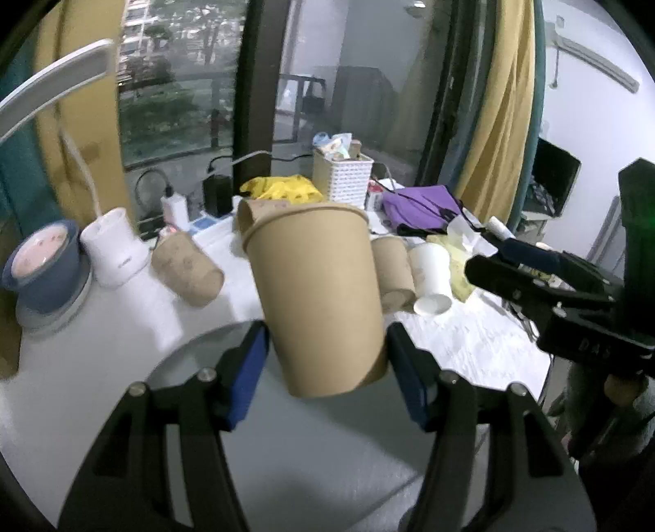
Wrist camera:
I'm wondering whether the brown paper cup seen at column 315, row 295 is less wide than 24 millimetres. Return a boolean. False
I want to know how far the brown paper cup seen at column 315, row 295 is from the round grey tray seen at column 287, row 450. 0.171 metres
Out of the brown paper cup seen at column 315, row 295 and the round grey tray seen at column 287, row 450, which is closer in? The brown paper cup
